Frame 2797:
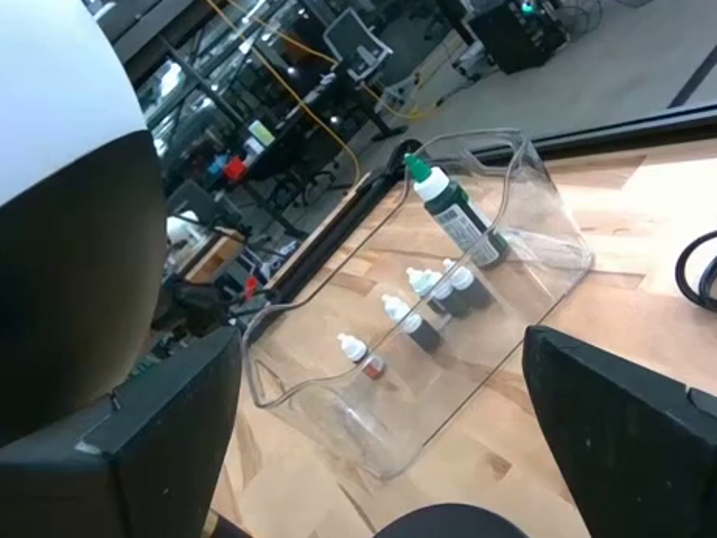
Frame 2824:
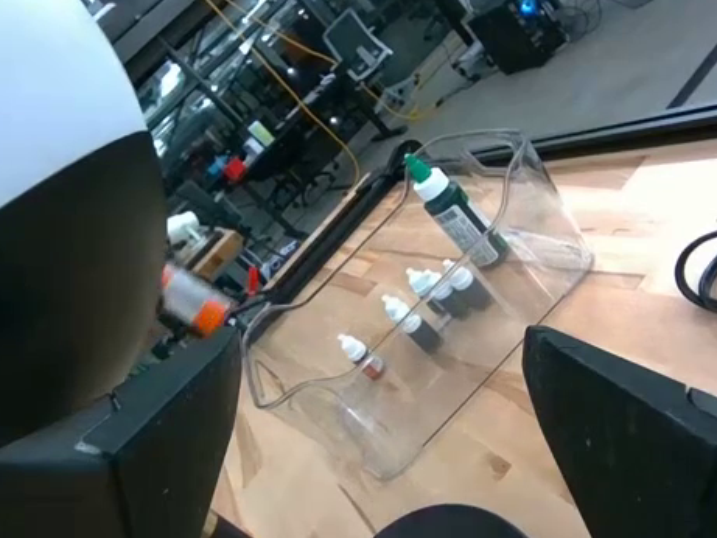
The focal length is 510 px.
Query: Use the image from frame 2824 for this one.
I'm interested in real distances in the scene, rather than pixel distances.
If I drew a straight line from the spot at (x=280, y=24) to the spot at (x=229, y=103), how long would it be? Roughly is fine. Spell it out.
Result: Eighty-eight centimetres.
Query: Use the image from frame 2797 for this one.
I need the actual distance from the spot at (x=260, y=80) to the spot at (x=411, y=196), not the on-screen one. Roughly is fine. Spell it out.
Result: Four hundred two centimetres.
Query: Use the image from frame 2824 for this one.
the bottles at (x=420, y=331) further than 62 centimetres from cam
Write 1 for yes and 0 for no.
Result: 0
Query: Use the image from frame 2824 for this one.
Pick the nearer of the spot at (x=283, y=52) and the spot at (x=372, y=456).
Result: The spot at (x=372, y=456).
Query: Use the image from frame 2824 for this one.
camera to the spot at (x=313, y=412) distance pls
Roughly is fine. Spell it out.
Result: Thirty-four centimetres.
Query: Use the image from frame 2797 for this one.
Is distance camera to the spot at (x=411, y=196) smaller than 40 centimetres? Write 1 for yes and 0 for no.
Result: 0
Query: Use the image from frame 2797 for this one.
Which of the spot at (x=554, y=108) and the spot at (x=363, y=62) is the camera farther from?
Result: The spot at (x=363, y=62).
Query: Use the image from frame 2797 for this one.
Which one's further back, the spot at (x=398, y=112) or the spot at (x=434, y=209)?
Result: The spot at (x=398, y=112).
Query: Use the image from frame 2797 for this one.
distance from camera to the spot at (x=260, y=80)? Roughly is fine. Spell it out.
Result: Four hundred thirty-three centimetres.
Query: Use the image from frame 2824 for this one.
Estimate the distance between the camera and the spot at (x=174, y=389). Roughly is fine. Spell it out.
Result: Seven centimetres.
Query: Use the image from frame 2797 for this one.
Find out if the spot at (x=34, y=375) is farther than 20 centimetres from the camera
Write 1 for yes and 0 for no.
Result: 0
